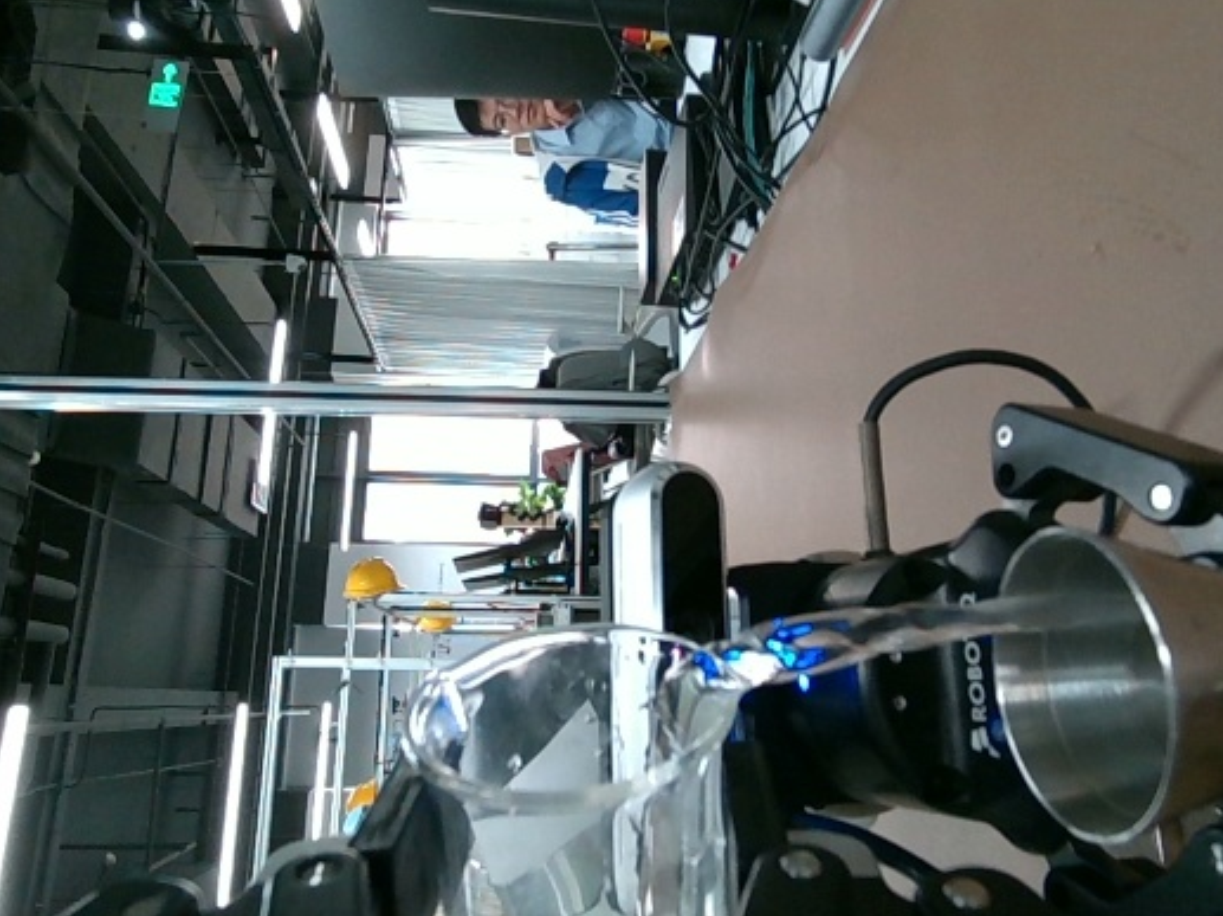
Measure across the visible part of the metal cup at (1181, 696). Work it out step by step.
True size: about 4.2 cm
Opposite edges: (1144, 831), (1216, 571)
Size in the image = sqrt((1216 - 1144)^2 + (831 - 571)^2) = 270 px
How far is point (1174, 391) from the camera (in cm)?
31.6
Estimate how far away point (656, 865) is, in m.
0.13
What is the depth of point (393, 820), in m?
0.13
